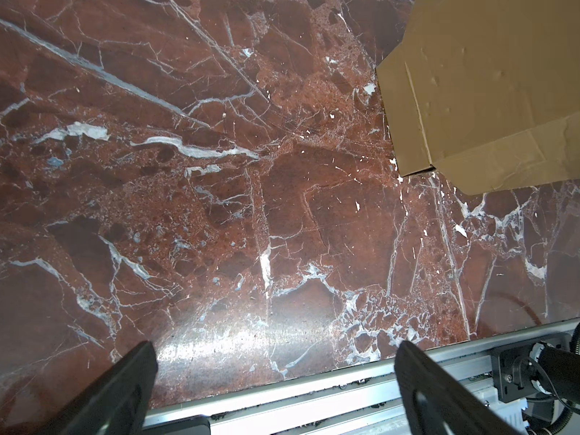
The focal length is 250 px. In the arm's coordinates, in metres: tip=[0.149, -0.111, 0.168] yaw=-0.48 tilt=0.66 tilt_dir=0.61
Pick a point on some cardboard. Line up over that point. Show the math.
Cardboard: pixel (502, 77)
Where the gripper would land: (218, 288)
Offset right in the picture ≈ 0.216 m
Offset up in the picture ≈ 0.174 m
Picture right, in the arm's axes = (cos(yaw), sin(yaw)) = (cos(-0.48), sin(-0.48)) = (0.887, -0.462)
Picture up, in the arm's axes = (-sin(yaw), cos(yaw)) = (0.462, 0.887)
Move = offset right * picture right + offset up * picture up = 0.216 * (0.887, -0.462) + 0.174 * (0.462, 0.887) = (0.272, 0.055) m
Goal = tip + move = (0.149, -0.111) + (0.272, 0.055) = (0.421, -0.056) m
Length of the move = sqrt(0.272^2 + 0.055^2) = 0.278 m
Lined up already (within 0.02 m)? 0.278 >= 0.02, so no
